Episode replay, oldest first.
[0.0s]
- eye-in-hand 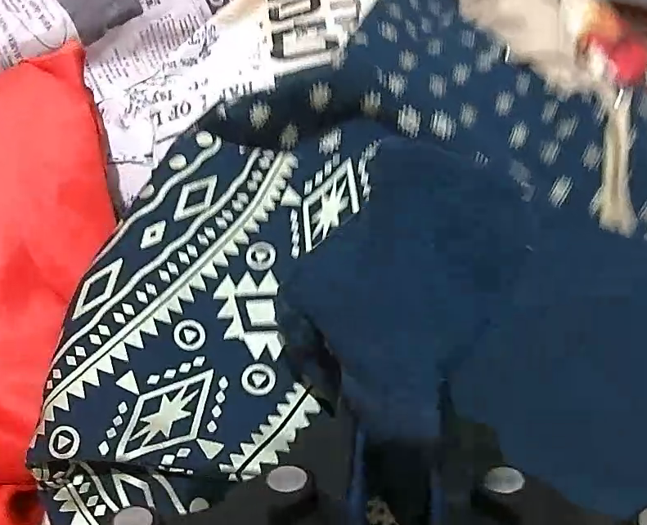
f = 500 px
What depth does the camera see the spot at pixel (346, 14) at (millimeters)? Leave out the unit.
333
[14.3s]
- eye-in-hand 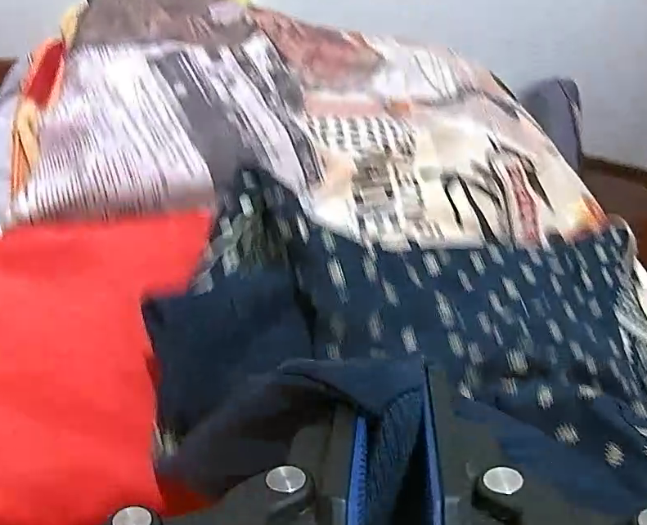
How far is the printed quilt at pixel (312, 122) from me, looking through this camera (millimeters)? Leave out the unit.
567
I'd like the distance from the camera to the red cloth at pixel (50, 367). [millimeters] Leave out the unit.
274
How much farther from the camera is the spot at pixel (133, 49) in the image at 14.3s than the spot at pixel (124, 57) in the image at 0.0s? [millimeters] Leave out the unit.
115
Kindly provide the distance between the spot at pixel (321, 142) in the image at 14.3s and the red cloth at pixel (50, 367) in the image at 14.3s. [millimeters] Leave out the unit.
383
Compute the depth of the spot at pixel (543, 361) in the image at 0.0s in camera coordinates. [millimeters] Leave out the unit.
176
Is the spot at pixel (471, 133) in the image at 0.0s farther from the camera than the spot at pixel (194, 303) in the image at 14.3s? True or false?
False.
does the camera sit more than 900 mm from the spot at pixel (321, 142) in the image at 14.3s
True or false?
False.
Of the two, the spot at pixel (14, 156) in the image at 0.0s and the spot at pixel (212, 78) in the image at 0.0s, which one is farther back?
spot at pixel (212, 78) in the image at 0.0s
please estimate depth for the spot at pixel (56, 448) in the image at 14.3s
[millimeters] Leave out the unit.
241
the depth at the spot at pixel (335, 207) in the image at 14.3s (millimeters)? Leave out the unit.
497
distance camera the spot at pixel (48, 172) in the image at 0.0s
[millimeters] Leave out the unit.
200
